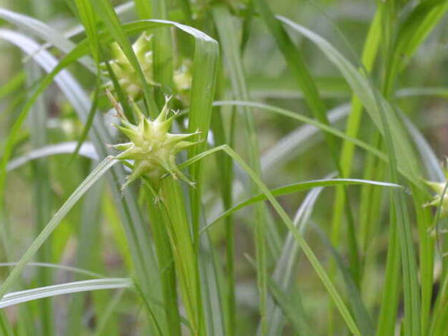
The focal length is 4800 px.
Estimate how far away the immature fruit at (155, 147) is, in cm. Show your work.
Opposite edges: (170, 96), (171, 177)
Real size ~ 3.0 cm
Apparent size = sqrt((171 - 170)**2 + (177 - 96)**2) = 81 px
Depth = focal length * real size / apparent size = 4800 * 3.0 / 81 = 177.8 cm
